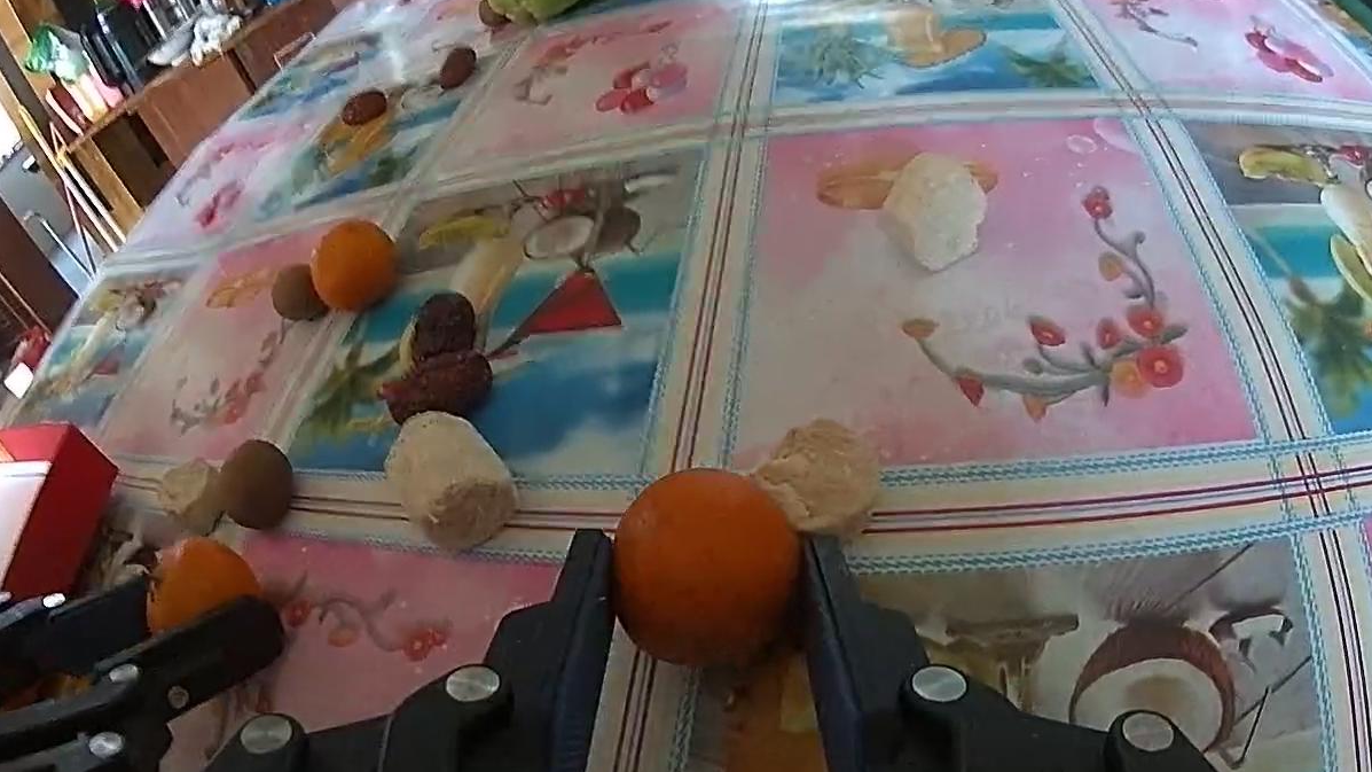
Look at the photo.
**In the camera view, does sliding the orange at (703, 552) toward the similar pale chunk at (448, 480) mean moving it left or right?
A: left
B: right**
A

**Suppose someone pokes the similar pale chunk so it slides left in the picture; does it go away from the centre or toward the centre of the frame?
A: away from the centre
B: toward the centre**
A

